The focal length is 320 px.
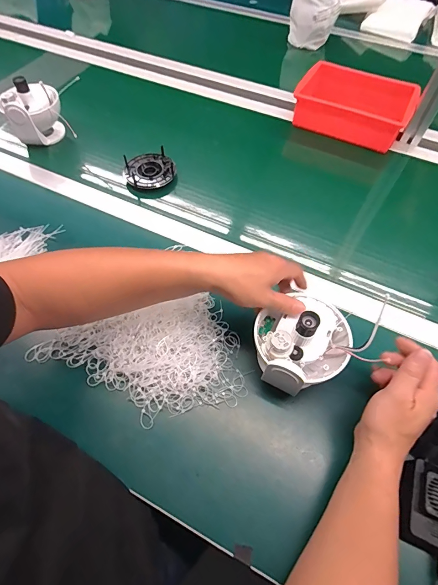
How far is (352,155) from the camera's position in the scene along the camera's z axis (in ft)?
2.483

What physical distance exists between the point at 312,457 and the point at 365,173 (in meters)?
0.661

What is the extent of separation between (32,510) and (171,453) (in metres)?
0.174

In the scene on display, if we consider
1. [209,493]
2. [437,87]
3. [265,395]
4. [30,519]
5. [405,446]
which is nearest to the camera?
[30,519]

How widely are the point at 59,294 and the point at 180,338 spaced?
0.165 meters

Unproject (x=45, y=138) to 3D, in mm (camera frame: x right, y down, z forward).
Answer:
(-370, -328, 691)

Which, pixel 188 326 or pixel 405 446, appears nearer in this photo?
pixel 405 446

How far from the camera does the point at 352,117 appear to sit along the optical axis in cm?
67.0

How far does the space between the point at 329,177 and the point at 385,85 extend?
0.715 feet

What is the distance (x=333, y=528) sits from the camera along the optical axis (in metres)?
0.314

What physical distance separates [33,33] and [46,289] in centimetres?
103.2

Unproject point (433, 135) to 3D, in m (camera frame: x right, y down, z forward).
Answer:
(0.462, -0.338, 0.699)

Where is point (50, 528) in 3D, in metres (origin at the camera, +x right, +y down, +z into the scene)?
(-0.129, 0.180, 0.248)

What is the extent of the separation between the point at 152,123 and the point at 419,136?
24.24 inches

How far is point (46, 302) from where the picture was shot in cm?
34.0

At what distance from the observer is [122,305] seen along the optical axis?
387 millimetres

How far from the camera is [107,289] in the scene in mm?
351

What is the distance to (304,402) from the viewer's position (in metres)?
0.427

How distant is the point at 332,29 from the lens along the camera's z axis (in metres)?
0.920

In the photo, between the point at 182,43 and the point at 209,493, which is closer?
the point at 209,493

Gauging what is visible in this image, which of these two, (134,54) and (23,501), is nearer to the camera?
(23,501)

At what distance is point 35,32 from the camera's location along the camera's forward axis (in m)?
0.949

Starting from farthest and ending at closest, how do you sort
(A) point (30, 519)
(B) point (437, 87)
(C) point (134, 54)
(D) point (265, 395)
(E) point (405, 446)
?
(C) point (134, 54) → (B) point (437, 87) → (D) point (265, 395) → (E) point (405, 446) → (A) point (30, 519)
